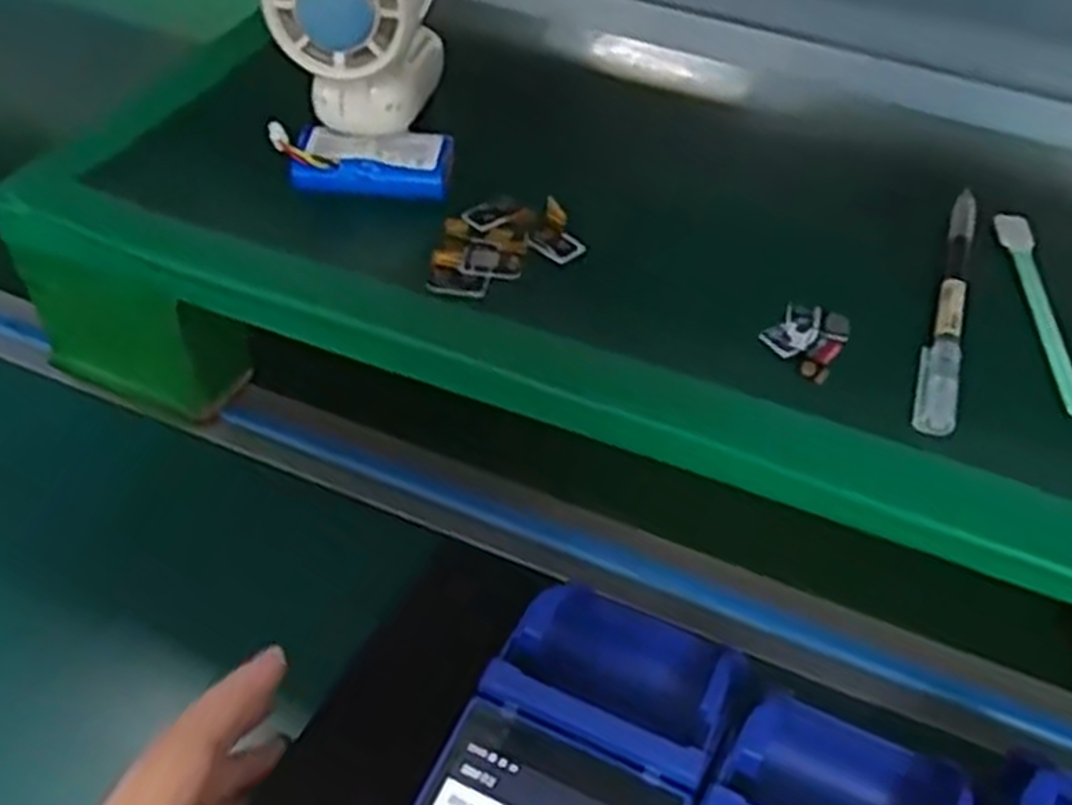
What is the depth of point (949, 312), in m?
0.408
